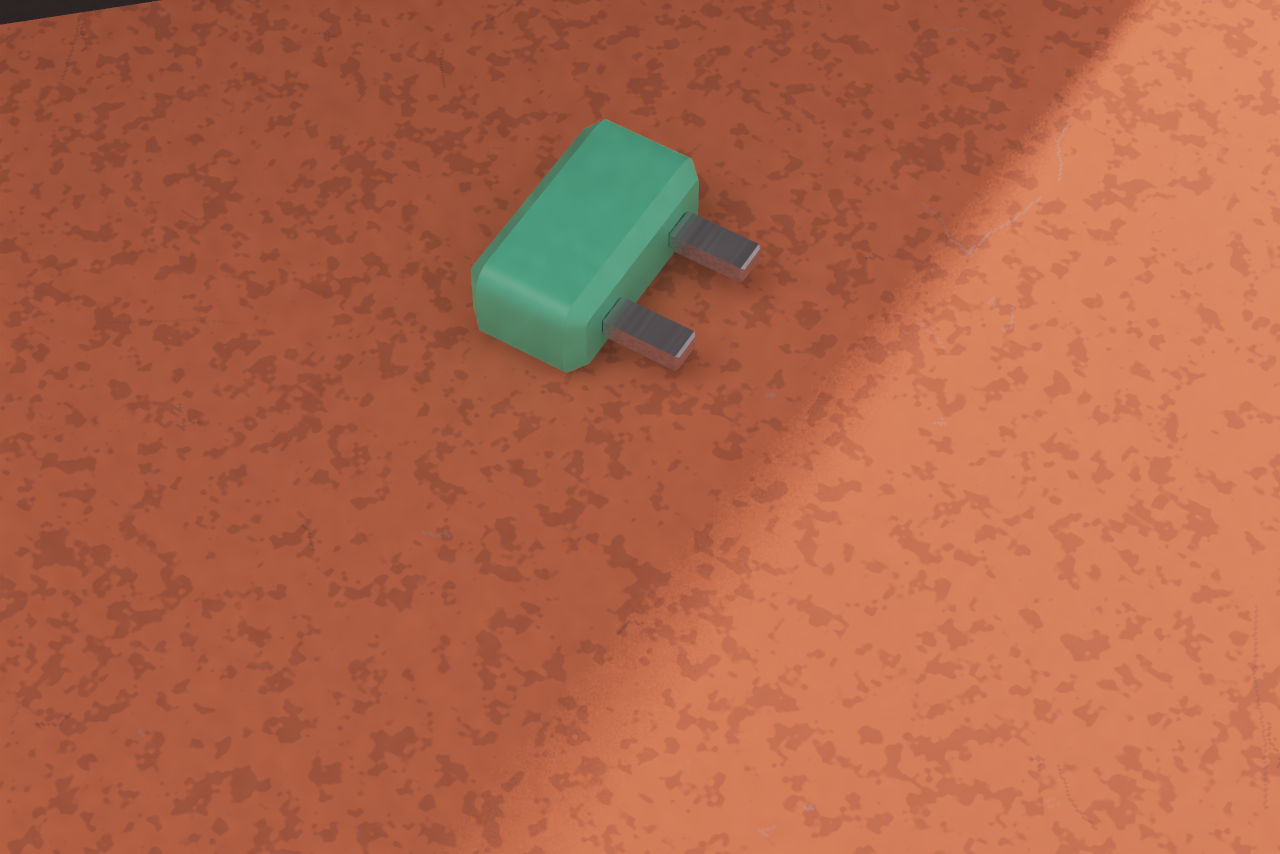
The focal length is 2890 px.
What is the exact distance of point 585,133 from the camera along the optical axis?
0.505m

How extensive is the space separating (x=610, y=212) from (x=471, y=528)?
60 millimetres

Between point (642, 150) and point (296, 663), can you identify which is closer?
point (296, 663)

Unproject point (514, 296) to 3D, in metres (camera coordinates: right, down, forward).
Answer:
(-0.021, -0.022, 0.485)

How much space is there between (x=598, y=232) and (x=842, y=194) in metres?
0.052

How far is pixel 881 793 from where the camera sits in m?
0.450

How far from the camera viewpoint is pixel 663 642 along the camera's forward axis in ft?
1.526

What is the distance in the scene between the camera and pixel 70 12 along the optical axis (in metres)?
0.544

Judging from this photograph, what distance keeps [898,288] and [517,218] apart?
0.068 meters

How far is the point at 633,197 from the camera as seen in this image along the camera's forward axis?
495 mm

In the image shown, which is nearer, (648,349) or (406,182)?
(648,349)

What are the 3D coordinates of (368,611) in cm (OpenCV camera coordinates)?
(-4.4, 3.0, 46.8)

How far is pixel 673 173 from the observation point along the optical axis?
1.636ft

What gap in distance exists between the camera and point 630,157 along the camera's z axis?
1.642 feet

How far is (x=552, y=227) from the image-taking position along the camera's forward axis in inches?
19.35

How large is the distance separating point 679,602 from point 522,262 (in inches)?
2.54

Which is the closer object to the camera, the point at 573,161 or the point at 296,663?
the point at 296,663

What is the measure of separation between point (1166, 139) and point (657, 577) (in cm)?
13.2

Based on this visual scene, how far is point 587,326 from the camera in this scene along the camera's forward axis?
0.484 m

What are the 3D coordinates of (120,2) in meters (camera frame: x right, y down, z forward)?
(-0.098, -0.080, 0.544)

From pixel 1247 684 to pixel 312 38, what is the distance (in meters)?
0.210
